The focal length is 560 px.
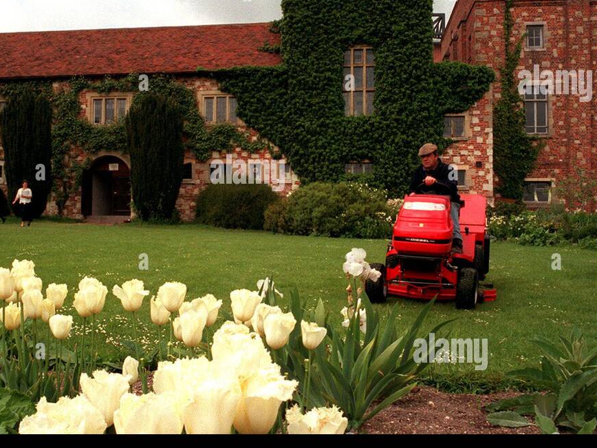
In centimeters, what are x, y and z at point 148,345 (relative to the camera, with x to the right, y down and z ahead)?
(-113, 91, 419)

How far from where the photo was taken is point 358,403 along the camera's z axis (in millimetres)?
2562

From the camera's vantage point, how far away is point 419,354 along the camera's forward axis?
152 inches

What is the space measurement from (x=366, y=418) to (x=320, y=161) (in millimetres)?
21594

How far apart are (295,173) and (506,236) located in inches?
357

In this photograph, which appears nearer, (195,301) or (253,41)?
(195,301)

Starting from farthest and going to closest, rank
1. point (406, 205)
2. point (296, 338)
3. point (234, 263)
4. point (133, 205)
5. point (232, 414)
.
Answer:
point (133, 205)
point (234, 263)
point (406, 205)
point (296, 338)
point (232, 414)

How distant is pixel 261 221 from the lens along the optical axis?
20.2m

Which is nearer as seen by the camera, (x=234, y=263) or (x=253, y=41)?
(x=234, y=263)

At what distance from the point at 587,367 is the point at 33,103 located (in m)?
24.1

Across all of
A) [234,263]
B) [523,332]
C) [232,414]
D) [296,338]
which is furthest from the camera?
[234,263]

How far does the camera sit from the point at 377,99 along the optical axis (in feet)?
77.9

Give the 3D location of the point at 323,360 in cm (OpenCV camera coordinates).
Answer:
(11, 61, 256)

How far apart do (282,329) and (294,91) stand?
899 inches

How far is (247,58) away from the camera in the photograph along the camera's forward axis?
24.7 meters

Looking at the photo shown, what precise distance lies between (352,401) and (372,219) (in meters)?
15.7

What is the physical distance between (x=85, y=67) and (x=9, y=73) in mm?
3580

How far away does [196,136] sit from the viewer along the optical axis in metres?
24.2

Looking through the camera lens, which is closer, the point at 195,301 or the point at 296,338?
the point at 195,301

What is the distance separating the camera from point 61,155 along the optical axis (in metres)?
24.6

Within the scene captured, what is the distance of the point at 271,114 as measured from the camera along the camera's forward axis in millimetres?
24037

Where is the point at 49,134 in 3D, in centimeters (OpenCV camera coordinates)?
(-1065, -382, 2307)

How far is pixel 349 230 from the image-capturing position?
18.1 meters
